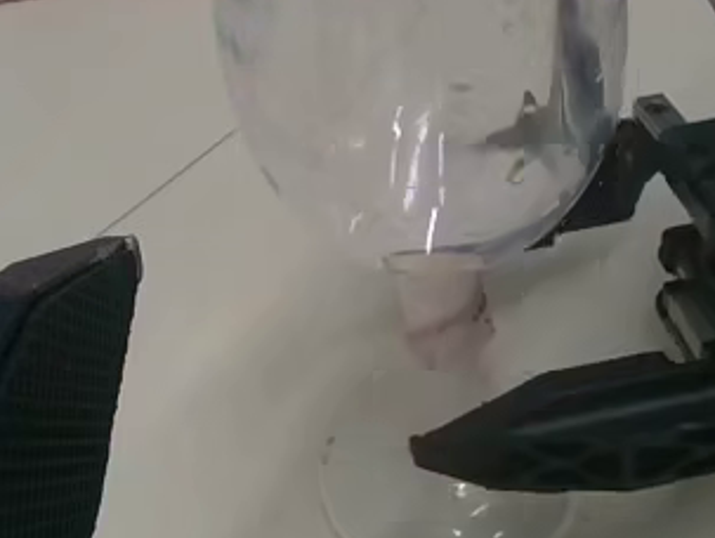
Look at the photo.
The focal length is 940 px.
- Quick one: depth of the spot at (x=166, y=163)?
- Approx. 34.6 cm
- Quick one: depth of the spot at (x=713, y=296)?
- Approx. 20.7 cm
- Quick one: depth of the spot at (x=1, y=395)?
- Approx. 6.9 cm
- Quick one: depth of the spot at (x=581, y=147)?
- Approx. 16.3 cm
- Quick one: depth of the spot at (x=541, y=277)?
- Approx. 28.2 cm
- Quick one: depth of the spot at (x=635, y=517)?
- Approx. 22.7 cm
